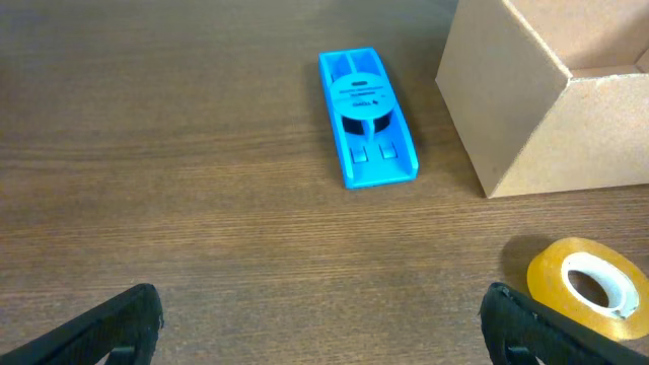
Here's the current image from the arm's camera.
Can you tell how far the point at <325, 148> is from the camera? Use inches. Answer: 10.5 in
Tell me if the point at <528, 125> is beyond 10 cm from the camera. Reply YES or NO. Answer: YES
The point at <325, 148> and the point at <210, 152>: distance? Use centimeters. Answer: 9.4 cm
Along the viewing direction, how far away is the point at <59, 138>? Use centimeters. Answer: 28.3 cm
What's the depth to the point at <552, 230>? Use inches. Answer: 8.7 in
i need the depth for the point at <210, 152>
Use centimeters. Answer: 26.9 cm
